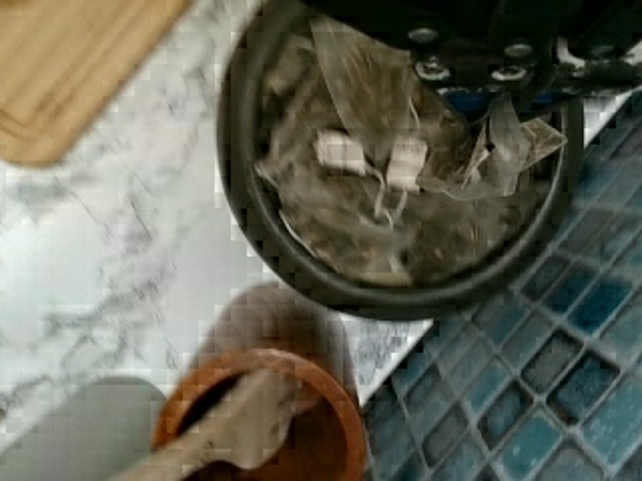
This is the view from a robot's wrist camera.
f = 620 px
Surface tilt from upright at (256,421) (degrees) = 26
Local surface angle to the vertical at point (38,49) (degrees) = 89
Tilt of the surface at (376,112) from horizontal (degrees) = 5
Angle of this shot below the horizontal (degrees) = 81
